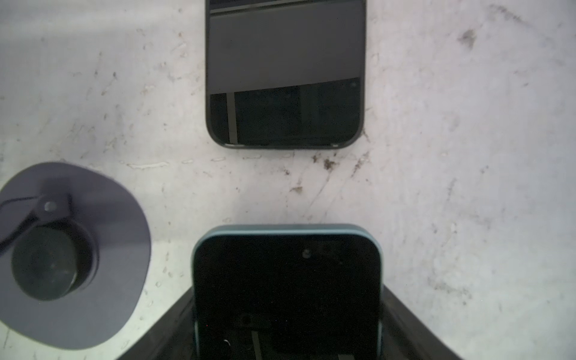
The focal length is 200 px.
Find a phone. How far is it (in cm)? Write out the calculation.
Location: (286, 49)
Edge pixels: (206, 74), (364, 74)
Size in pixels = 364 - 206 = 158 px
Real size ≈ 7.1 cm
Distance = focal length · real size / size in pixels = 200 · 7.1 / 158 = 9.0 cm
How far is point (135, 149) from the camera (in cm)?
9.9
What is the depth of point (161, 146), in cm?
9.9
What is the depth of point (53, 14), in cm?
9.9
